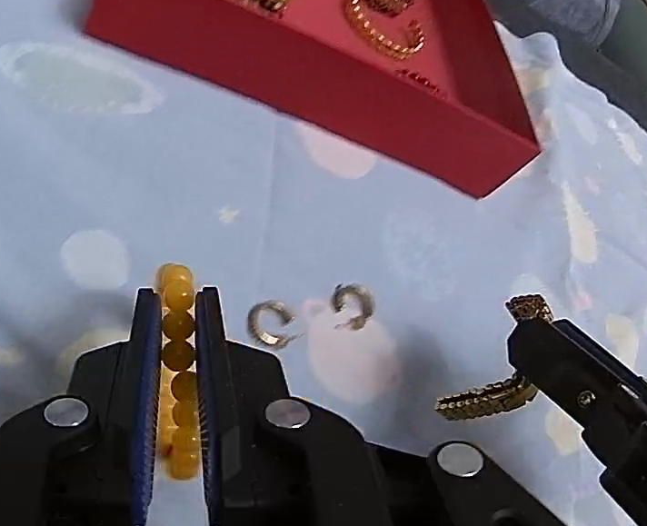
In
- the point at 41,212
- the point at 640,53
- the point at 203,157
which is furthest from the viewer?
the point at 640,53

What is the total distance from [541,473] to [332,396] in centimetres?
13.4

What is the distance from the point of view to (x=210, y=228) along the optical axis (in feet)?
0.706

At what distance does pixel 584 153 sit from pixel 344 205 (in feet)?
1.022

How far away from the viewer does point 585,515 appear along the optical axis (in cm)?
26.7

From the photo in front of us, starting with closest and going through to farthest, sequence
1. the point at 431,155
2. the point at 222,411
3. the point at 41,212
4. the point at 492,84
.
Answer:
the point at 222,411 → the point at 41,212 → the point at 431,155 → the point at 492,84

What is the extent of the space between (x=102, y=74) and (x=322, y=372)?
0.155 m

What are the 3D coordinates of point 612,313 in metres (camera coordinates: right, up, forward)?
(0.210, -0.044, 0.365)

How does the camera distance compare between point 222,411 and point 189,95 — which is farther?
point 189,95

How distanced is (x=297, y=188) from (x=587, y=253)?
9.74 inches

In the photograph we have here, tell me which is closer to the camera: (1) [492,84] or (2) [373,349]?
(2) [373,349]

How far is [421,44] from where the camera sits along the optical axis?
0.359m

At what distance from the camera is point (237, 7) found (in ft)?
0.688

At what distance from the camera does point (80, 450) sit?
73 millimetres

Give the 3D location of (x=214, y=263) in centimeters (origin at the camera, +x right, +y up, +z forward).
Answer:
(-4.1, 0.0, 20.9)

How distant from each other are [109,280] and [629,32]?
1.486 m

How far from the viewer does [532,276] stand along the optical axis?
0.323m

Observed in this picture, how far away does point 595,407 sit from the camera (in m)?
0.157

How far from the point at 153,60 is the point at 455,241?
0.590 feet

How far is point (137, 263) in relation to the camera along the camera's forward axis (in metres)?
0.191

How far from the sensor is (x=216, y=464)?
0.077m

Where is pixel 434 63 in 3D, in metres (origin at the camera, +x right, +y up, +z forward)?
(0.084, 0.137, 0.377)

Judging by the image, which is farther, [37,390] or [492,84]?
[492,84]
